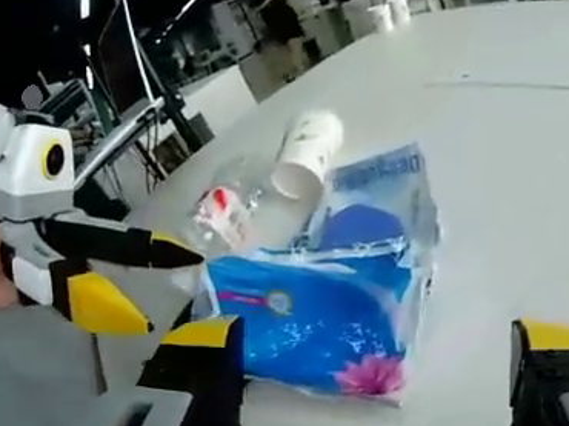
Q1. For the spot at (474,352) and the spot at (300,239), which is farther from the camera?
A1. The spot at (300,239).

Q2. hey which is further back, the spot at (485,374) or the spot at (322,14)
A2. The spot at (322,14).

Q3. From the camera's point of view, is the spot at (486,383) or the spot at (480,297) farther away?
A3. The spot at (480,297).

Q4. Give me the range from the camera to the spot at (232,299).
A4. 0.212 metres.

